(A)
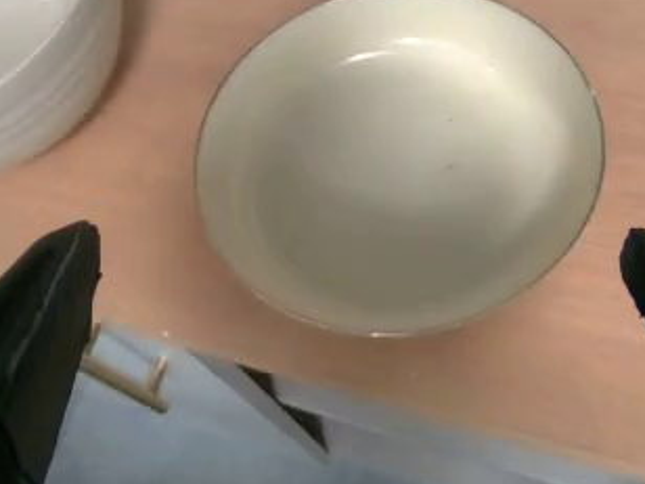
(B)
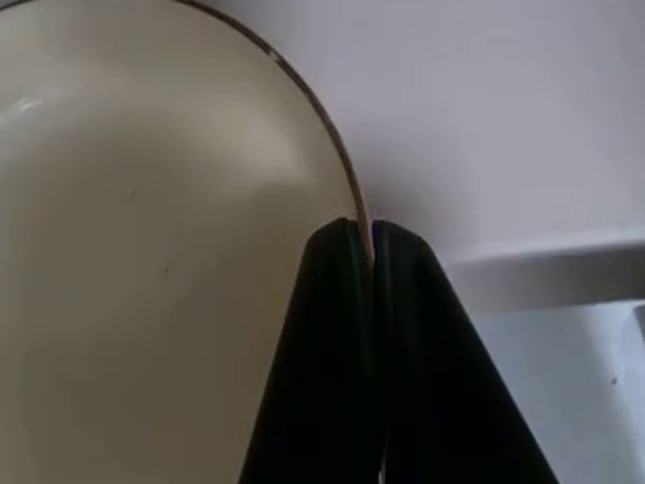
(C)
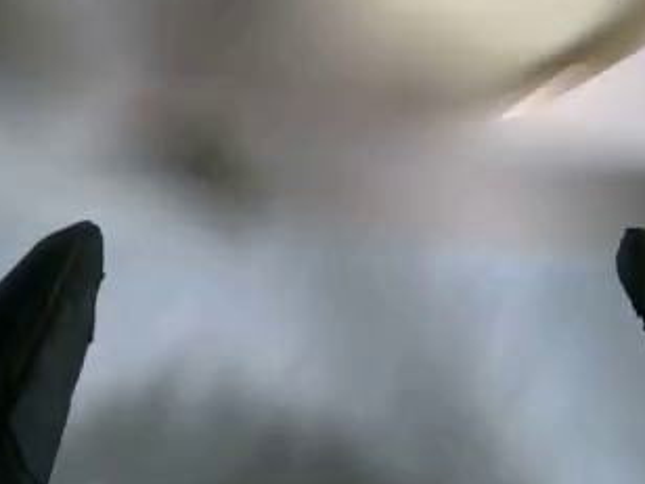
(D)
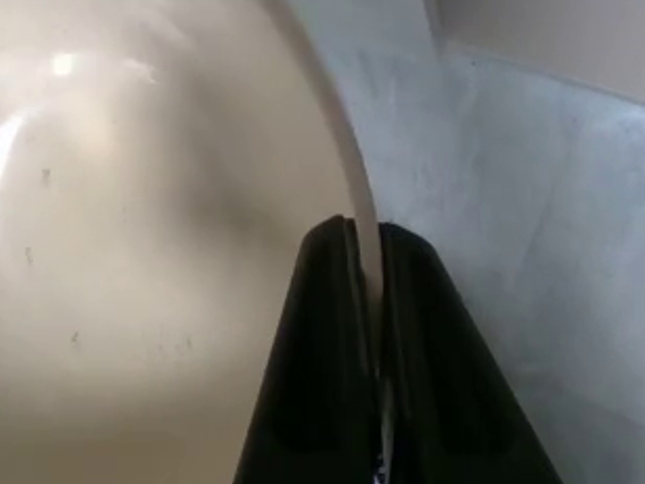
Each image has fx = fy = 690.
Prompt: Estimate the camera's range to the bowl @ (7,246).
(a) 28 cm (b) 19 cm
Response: b

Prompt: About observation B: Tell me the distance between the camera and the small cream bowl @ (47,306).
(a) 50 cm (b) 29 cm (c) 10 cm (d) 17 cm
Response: d

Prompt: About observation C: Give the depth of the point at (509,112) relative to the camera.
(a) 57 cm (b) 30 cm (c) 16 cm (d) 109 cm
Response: b

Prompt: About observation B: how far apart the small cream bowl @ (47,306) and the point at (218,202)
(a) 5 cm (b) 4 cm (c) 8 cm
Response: a

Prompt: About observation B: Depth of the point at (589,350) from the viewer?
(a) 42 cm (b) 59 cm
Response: b

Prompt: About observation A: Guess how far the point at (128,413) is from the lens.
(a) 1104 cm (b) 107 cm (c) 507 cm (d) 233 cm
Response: b

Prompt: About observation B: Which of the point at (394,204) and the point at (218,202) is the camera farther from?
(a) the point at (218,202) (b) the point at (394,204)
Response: b

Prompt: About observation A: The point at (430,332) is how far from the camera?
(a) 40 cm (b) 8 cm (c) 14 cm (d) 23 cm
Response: d

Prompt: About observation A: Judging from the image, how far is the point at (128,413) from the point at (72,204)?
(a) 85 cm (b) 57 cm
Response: a

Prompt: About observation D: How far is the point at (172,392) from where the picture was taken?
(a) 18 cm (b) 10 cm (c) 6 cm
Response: a

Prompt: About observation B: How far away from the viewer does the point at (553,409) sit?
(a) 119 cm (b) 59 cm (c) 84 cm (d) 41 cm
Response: b

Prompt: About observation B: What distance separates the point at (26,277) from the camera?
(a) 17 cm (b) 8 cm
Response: a

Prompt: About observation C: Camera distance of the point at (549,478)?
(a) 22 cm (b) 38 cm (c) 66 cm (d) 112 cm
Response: c

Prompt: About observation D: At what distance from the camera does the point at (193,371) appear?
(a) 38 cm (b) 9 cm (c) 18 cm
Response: c

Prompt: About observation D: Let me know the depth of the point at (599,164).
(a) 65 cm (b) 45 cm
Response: a

